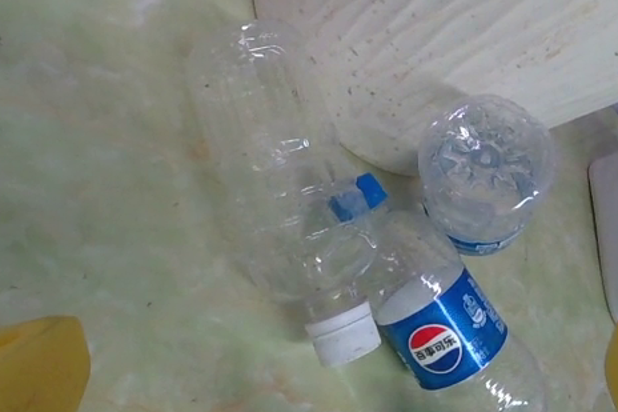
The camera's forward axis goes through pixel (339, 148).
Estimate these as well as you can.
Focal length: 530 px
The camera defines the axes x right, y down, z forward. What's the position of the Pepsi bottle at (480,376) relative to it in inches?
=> (2.8, 4.5, 10.2)
